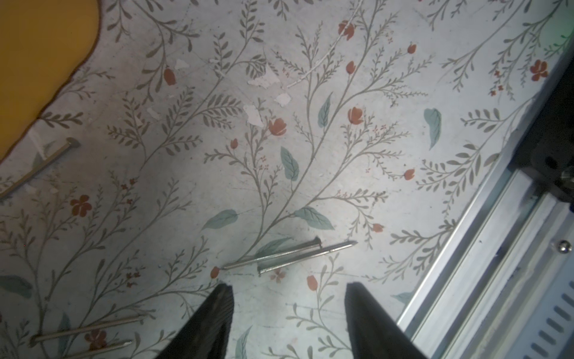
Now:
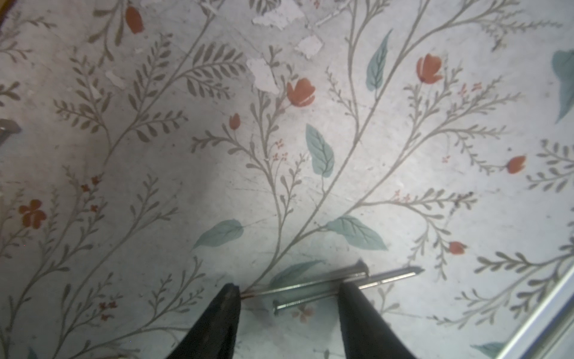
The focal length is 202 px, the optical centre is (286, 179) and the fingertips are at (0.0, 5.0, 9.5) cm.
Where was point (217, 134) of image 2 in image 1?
[222, 151]
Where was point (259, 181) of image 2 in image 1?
[249, 183]
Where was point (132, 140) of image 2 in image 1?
[162, 154]
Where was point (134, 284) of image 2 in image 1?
[154, 258]
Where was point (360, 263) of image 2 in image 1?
[316, 239]
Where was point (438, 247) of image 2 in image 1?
[366, 227]
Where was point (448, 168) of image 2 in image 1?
[369, 176]
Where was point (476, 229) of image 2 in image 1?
[389, 215]
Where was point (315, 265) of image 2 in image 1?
[286, 241]
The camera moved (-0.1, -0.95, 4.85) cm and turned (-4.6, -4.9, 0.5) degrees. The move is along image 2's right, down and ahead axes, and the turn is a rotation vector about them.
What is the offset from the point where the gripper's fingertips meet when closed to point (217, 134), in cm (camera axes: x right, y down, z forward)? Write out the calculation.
Match in image 1: (222, 151)
Lens distortion: small
Corrected for the turn = (222, 151) rotated by (4.6, 4.9, -0.5) degrees = (239, 136)
Parallax in x = 239 − 217 = 22 px
Pixels from centre = 239 − 286 = -47 px
Depth = (focal length × move right − pixels from centre × move ahead) ÷ parallax = (202 × (-0.1) − (-47) × 4.85) ÷ 22 = (-20.2 − (-227.95)) ÷ 22 = 207.75 ÷ 22 = 9.4 cm
Right of the camera = (x − centre x) × depth ÷ focal length = (217 − 286) × 9.4 ÷ 202 = -3.2 cm
Down from the camera = (y − centre y) × depth ÷ focal length = (134 − 179) × 9.4 ÷ 202 = -2.1 cm
Offset = (right, down, depth) − fingertips = (-3.2, -2.1, 9.4) − (0.0, 5.0, 9.5) = (-3.2, -7.1, -0.1) cm
Between the fingers? no
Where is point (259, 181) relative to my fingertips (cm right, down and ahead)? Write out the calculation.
Match in image 1: (249, 183)
Lens distortion: small
Corrected for the turn = (249, 183) rotated by (4.6, 4.9, -0.5) degrees = (267, 167)
Parallax in y = 167 − 181 = -14 px
Pixels from centre = 167 − 179 = -12 px
Depth = (focal length × move down − pixels from centre × move ahead) ÷ parallax = (202 × (-0.95) − (-12) × 4.85) ÷ (-14) = (-191.9 − (-58.2)) ÷ (-14) = -133.7 ÷ (-14) = 9.5 cm
Right of the camera = (x − centre x) × depth ÷ focal length = (259 − 286) × 9.5 ÷ 202 = -1.3 cm
Down from the camera = (y − centre y) × depth ÷ focal length = (181 − 179) × 9.5 ÷ 202 = 0.1 cm
Offset = (right, down, depth) − fingertips = (-1.3, 0.1, 9.5) − (0.0, 5.0, 9.5) = (-1.3, -4.9, 0.0) cm
Between the fingers? no
